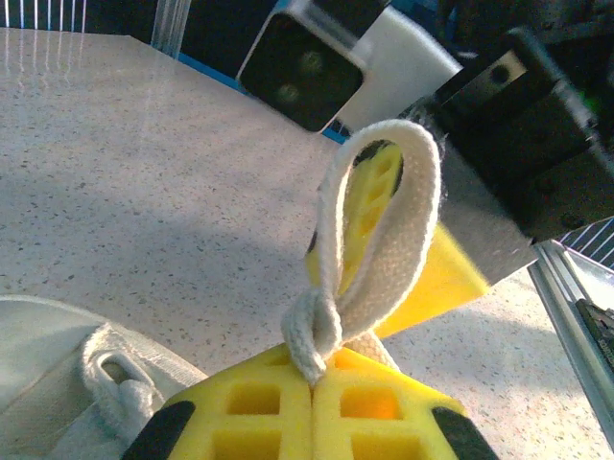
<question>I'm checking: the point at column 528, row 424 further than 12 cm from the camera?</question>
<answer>Yes</answer>
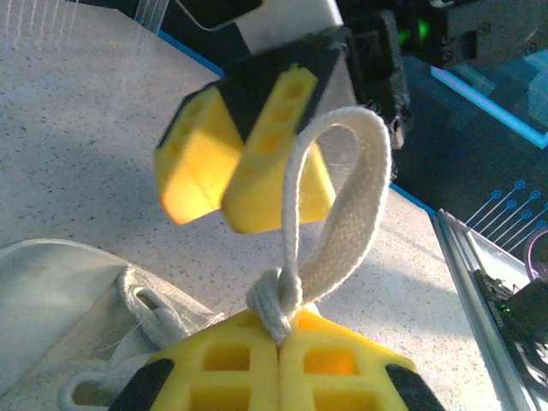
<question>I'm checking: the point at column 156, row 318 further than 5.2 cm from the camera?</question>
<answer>Yes</answer>
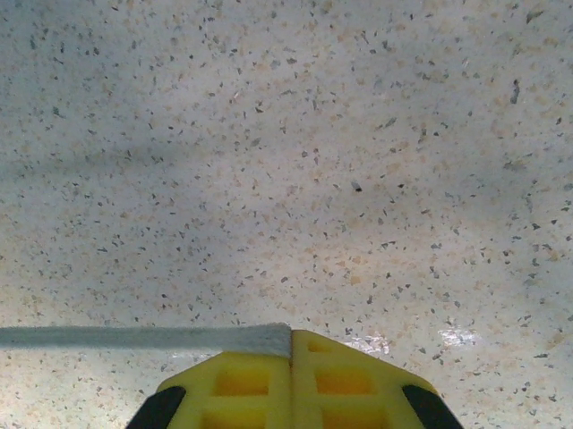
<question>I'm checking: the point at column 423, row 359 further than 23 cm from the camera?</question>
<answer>No</answer>
